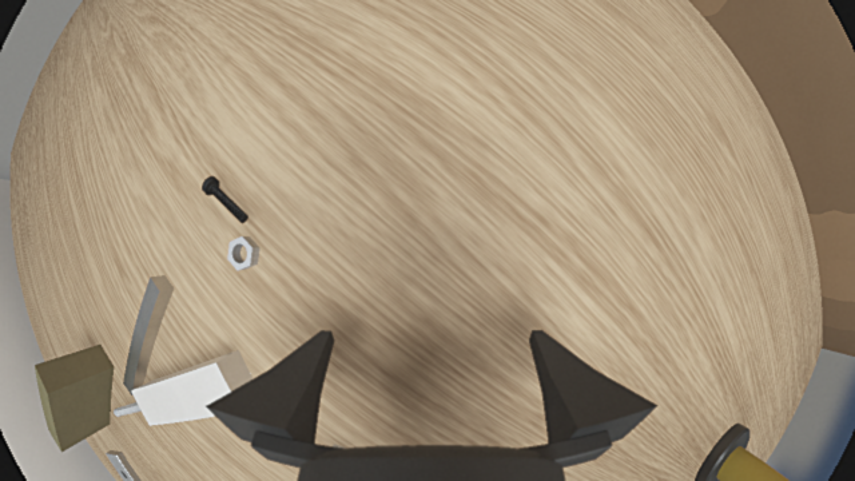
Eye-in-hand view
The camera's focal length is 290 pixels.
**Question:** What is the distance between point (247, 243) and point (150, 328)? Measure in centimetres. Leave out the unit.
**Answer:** 11.3

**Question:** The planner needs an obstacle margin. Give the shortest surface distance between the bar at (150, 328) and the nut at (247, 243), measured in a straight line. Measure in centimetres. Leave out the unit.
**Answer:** 6.3

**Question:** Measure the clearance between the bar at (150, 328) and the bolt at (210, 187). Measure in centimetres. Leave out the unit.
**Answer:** 7.0

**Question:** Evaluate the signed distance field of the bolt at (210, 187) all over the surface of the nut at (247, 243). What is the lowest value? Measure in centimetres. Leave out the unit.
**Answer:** 0.7

